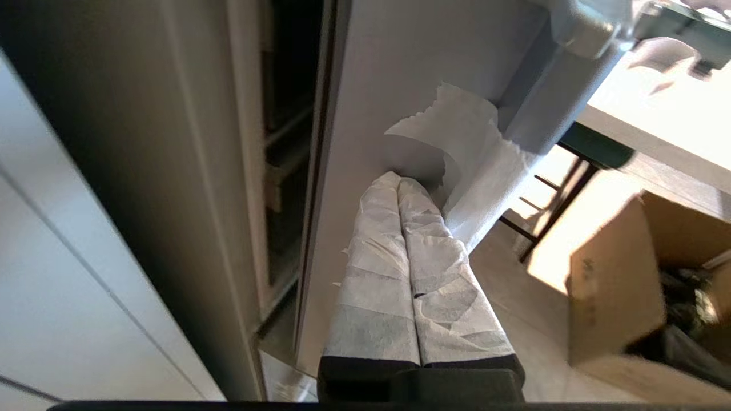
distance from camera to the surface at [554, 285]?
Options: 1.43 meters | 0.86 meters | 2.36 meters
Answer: 1.43 meters
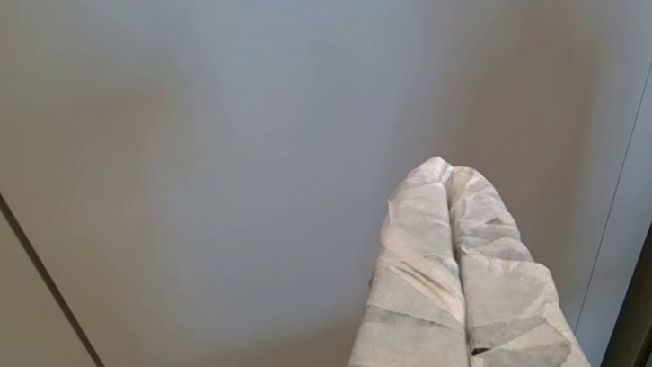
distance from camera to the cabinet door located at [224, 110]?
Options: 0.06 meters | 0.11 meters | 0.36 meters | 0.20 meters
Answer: 0.36 meters
